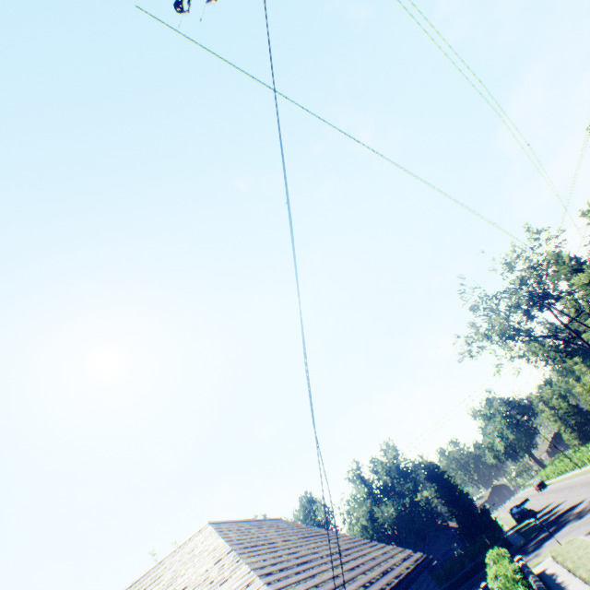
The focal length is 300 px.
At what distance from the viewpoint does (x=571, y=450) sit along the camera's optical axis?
69250 millimetres

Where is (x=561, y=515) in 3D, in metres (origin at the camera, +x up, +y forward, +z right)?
(-18.82, 25.14, 22.74)

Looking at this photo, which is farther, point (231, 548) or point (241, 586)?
point (231, 548)

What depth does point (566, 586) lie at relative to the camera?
12.2 metres

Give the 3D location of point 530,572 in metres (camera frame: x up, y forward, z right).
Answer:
(-12.88, 13.72, 10.95)

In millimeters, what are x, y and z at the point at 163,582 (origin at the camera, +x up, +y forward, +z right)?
(-9050, 9297, -4140)

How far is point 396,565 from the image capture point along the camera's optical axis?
921 cm

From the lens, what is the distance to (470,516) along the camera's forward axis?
104 ft

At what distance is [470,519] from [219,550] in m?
36.0

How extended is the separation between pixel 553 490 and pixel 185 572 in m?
58.9

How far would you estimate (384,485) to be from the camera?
3516cm

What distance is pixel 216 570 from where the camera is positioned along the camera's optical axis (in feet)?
25.2

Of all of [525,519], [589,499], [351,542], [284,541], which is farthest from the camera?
[525,519]

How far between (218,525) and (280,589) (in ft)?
20.0

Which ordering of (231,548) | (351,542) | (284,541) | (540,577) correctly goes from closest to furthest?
(231,548), (284,541), (351,542), (540,577)

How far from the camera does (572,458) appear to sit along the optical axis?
44.0 metres

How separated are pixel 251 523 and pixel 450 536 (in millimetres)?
38020

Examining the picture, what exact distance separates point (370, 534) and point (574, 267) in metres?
33.4

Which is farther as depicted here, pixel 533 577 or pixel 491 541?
pixel 491 541

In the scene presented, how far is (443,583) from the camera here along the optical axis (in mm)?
28875

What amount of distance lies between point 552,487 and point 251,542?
65.1 m

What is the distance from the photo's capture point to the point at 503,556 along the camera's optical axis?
14.2 metres

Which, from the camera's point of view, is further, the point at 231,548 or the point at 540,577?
the point at 540,577
